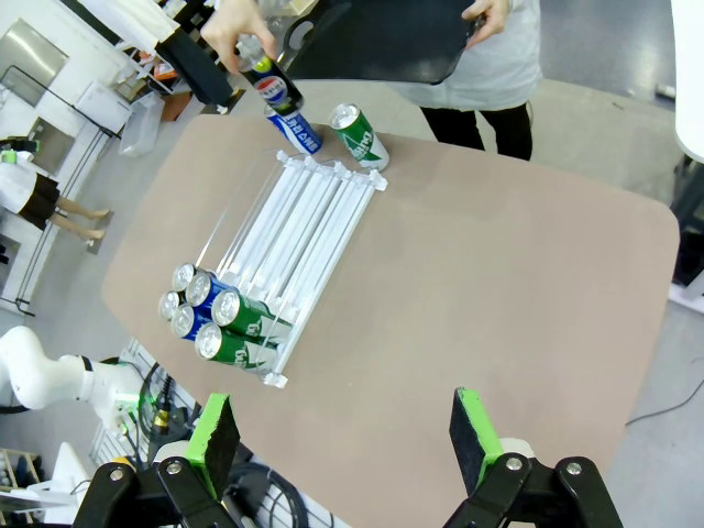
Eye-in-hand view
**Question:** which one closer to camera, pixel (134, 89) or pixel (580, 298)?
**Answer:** pixel (580, 298)

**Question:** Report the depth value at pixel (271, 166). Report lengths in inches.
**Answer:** 32

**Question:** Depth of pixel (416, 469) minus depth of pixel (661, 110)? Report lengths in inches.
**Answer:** -31

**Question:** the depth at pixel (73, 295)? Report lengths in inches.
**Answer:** 112

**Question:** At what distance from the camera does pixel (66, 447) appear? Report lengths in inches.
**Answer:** 39

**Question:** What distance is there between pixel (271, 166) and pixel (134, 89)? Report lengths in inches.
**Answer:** 137

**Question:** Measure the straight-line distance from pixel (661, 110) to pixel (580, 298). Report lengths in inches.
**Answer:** 61

